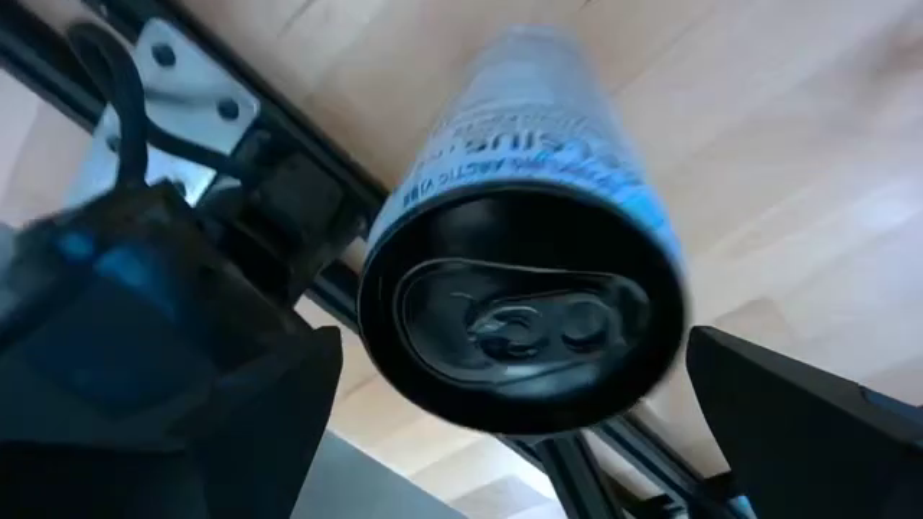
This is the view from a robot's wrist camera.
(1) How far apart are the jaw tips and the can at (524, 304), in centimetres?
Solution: 3
